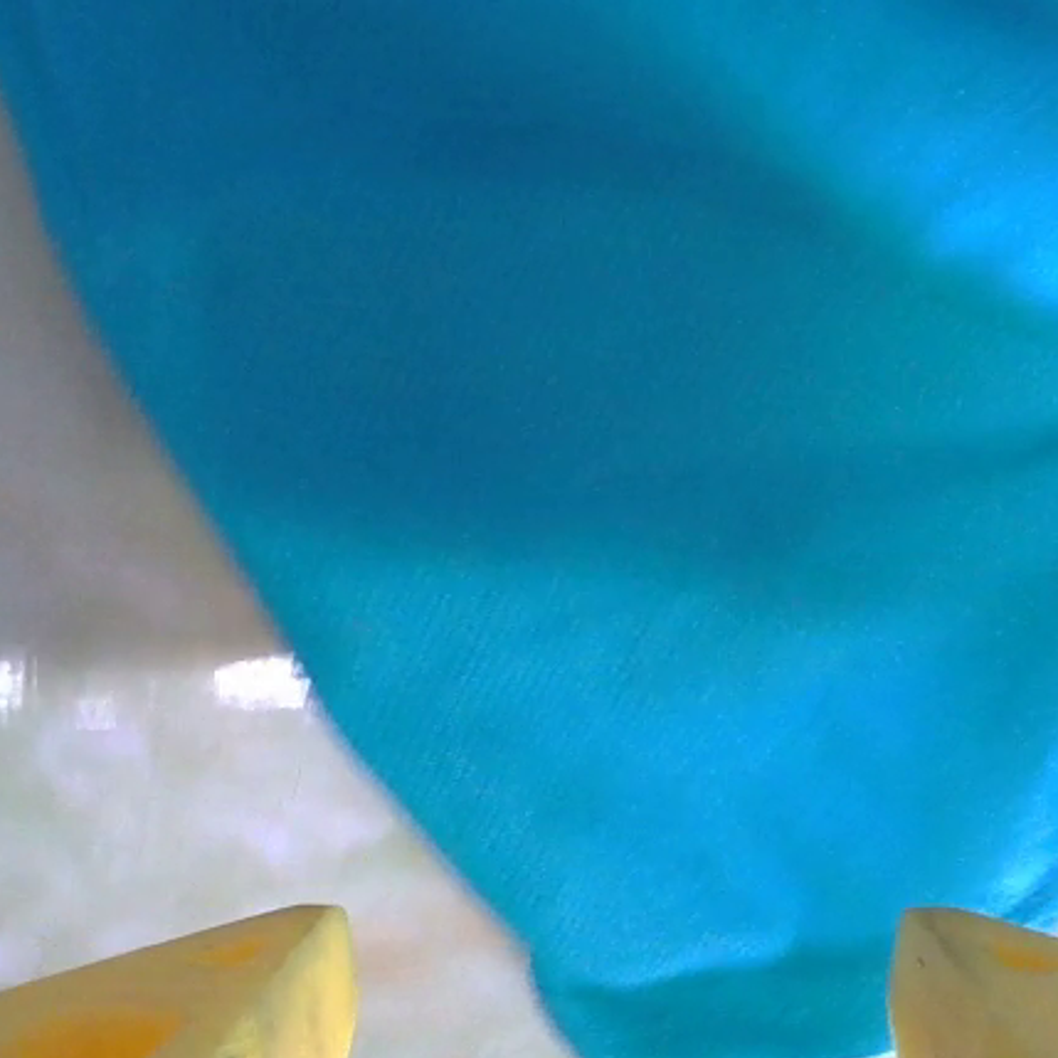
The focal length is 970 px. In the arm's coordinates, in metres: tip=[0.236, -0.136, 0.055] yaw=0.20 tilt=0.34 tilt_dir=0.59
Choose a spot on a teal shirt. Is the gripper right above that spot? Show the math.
Teal shirt: at (758, 494)
Spot straight below the gripper: (529, 706)
Gap right in the picture: about 0.031 m
Gap up in the picture: about 0.027 m
Picture right, in the arm's axes = (cos(yaw), sin(yaw)) = (cos(0.20), sin(0.20)) = (0.980, 0.199)
Picture up, in the arm's axes = (-sin(yaw), cos(yaw)) = (-0.199, 0.980)
Move = gap right * picture right + gap up * picture up = 0.031 * (0.980, 0.199) + 0.027 * (-0.199, 0.980) = (0.025, 0.033) m
Goal = tip + move = (0.236, -0.136) + (0.025, 0.033) = (0.261, -0.103) m
Distance to move = sqrt(0.025^2 + 0.033^2) = 0.041 m
Lined up (within 0.02 m)? 0.041 >= 0.02, so no
